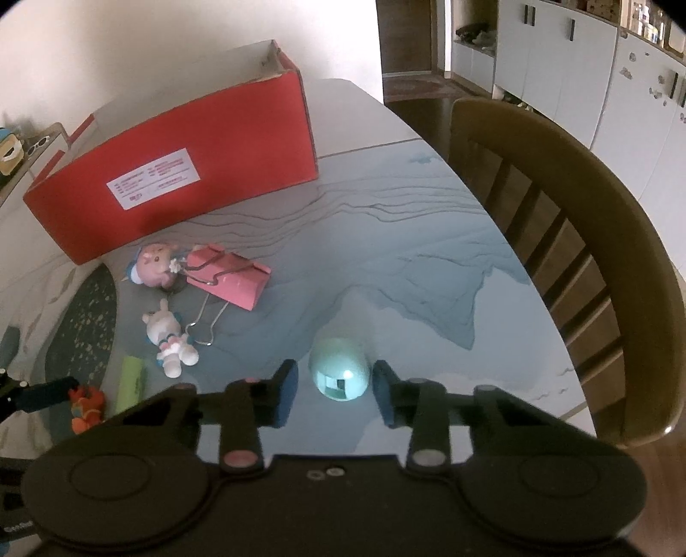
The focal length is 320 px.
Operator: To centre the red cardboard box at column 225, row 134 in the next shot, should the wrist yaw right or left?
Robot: Left.
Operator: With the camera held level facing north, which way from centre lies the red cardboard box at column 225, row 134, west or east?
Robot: West.
